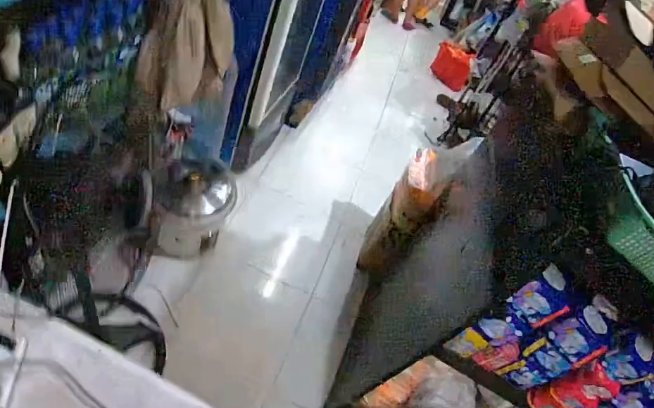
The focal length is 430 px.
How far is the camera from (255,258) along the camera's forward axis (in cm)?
157.9

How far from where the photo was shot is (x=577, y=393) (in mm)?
811

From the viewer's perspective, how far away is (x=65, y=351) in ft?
1.598

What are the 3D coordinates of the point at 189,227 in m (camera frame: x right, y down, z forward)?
(-0.447, 0.071, 1.365)

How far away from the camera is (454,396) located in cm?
106.4

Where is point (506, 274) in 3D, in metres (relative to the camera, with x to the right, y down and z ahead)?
(0.356, 0.117, 0.790)

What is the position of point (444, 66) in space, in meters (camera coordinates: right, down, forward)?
(0.934, -1.074, 3.159)

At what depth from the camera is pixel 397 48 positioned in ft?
11.463

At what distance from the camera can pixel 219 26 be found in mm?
1153

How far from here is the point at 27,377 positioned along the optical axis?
422mm

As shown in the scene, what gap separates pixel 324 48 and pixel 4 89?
141.2 cm

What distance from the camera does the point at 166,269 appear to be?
132.5 cm

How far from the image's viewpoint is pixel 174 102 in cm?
106.2

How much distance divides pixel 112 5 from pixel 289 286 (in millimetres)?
1101
